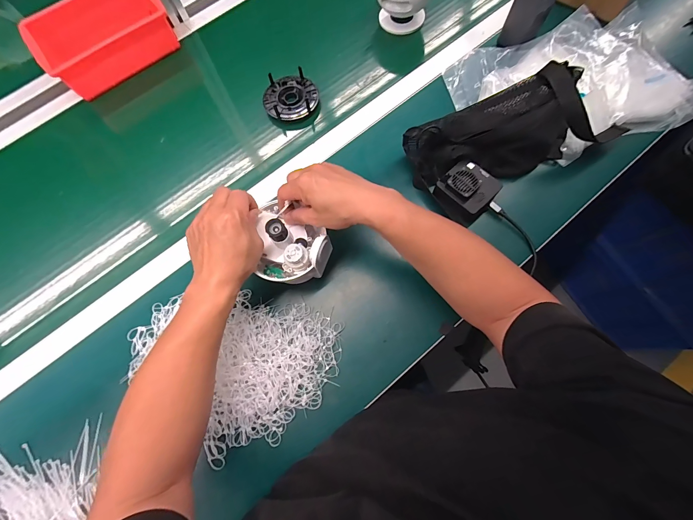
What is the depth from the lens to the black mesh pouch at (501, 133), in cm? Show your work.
Edge pixels: (402, 146), (628, 130)
True span parallel to the image plane ~ 35.3 cm
Apparent span = sqrt((628 - 402)**2 + (146 - 130)**2) = 227 px
Focal length ~ 300 px
Depth = focal length * true span / apparent span = 300 * 35.3 / 227 = 46.7 cm
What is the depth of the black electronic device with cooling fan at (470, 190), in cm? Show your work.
Edge pixels: (447, 216), (492, 176)
True span parallel to the image plane ~ 9.5 cm
Apparent span = sqrt((492 - 447)**2 + (216 - 176)**2) = 60 px
Depth = focal length * true span / apparent span = 300 * 9.5 / 60 = 47.5 cm
